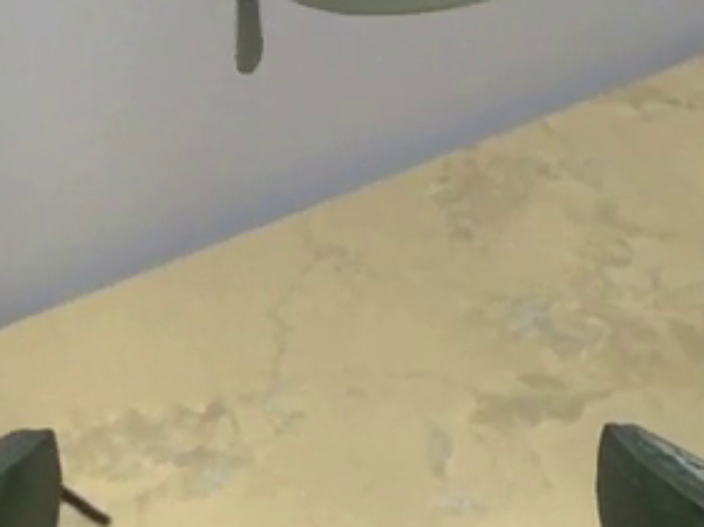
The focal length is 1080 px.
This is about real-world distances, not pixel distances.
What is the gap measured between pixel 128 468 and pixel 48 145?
248 millimetres

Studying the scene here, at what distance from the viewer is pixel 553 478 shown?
546 mm

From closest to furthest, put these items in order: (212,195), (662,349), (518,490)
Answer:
(518,490) < (662,349) < (212,195)

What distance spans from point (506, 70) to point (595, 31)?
86mm

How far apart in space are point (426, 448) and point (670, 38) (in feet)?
1.613

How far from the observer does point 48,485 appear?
0.461ft

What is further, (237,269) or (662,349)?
(237,269)

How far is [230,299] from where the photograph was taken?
739 mm

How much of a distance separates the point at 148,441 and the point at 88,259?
205 mm

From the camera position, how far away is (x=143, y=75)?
29.34 inches

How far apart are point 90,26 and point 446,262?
0.942ft

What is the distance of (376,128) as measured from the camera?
2.738ft

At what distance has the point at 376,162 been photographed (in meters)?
0.848

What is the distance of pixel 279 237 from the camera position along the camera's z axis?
79.4 cm

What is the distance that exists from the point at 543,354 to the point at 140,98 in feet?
1.090

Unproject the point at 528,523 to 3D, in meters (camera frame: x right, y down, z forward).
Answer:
(0.084, 0.123, 0.527)

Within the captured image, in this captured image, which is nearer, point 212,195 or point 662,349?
point 662,349

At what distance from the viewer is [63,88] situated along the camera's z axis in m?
0.728

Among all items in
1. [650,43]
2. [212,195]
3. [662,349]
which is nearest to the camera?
[662,349]

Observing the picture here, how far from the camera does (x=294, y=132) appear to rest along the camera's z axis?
0.809 m

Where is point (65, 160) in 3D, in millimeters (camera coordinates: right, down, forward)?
(-201, -73, 752)

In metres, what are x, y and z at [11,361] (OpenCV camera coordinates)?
(-0.230, 0.065, 0.730)

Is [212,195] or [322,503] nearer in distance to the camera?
[322,503]
